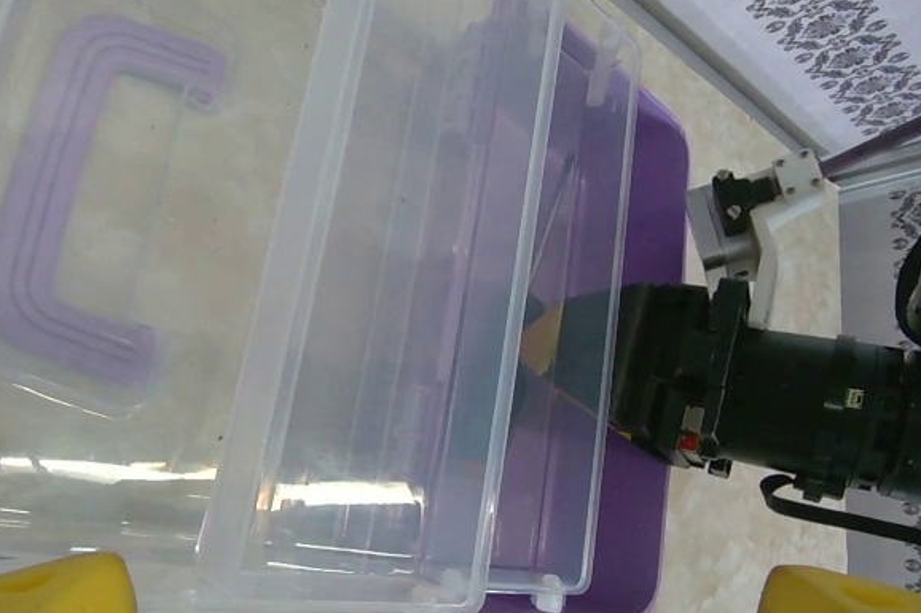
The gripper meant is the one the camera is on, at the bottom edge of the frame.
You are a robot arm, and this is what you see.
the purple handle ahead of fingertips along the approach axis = 181 mm
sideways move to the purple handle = 126 mm left
